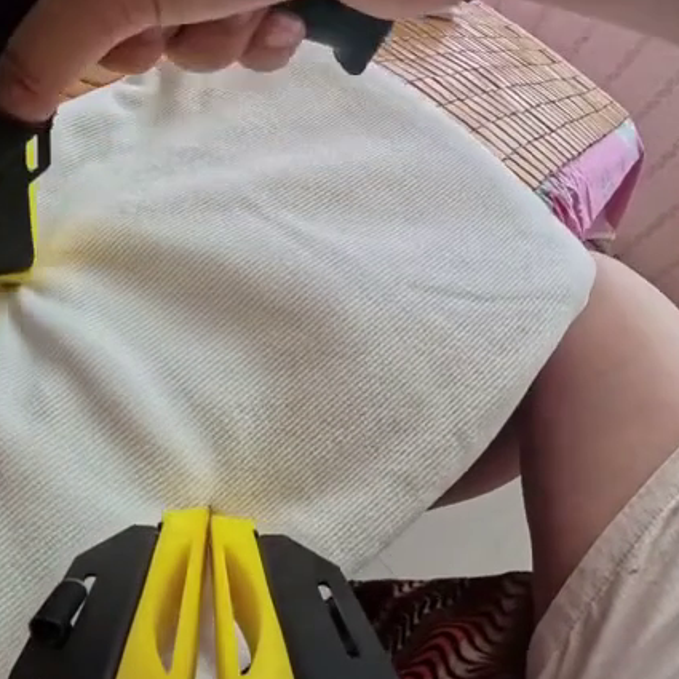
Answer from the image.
1. Is the distance from the camera to pixel (601,582) greater than the distance to pixel (48,649)?
yes
2. What's the distance to pixel (114,612) from the camera position? [cm] Reply in plain English.
It's 6.5 centimeters away.
3. Please determine how far apart pixel (103,673) and pixel (48,649) are. [cm] Reply in plain English.
~1.2 centimeters
4. From where this photo was taken, how far away is pixel (285,571)? [cm] Reply in plain English.
The depth is 8.9 centimeters.
5. If you stretched a string from pixel (601,582) straight to pixel (285,571), how long would it be? [cm] Reply in plain English.
Looks like 17.7 centimeters.
6. What depth would a depth sensor at the camera report for pixel (103,673)? [cm] Reply in plain English.
It's 5.1 centimeters away.
